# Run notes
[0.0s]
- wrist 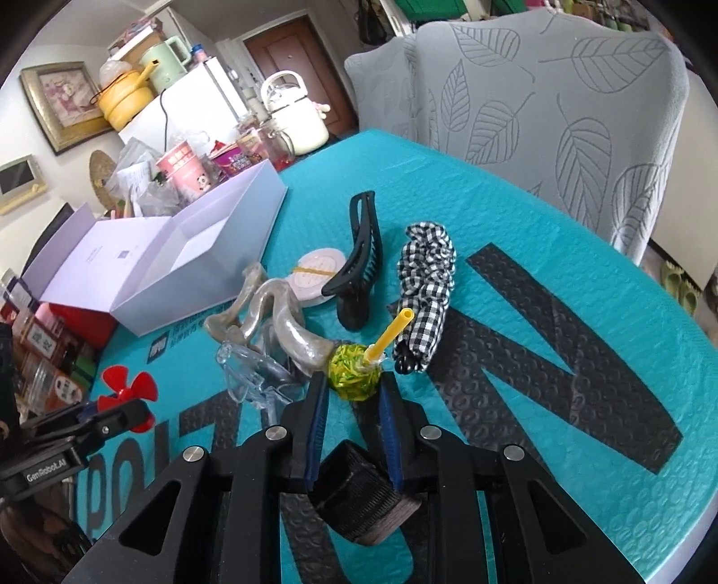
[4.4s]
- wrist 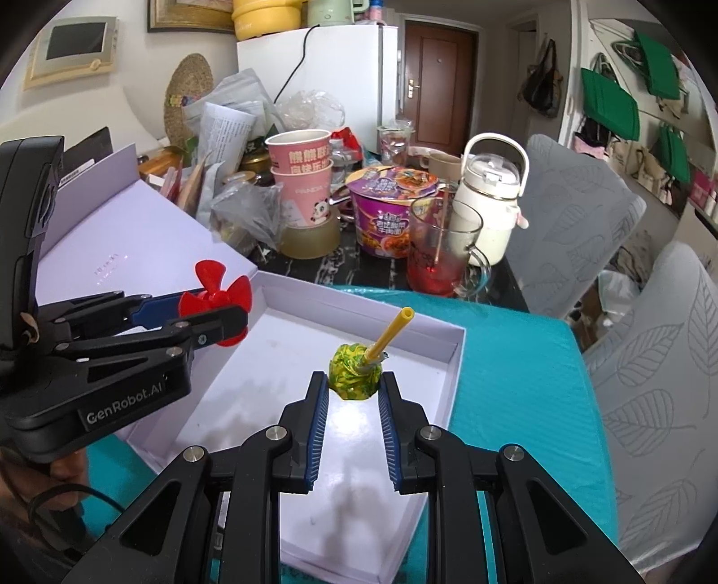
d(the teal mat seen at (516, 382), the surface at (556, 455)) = 9.2 centimeters
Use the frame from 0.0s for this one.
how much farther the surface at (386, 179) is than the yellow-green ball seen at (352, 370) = 16.8 centimeters
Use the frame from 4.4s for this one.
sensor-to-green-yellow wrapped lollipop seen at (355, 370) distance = 10.8 centimeters
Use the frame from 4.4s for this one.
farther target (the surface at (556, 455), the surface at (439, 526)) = The surface at (556, 455)
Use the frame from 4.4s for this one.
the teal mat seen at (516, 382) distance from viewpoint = 24.4 centimeters
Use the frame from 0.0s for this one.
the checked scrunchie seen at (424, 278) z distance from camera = 15.0 centimeters
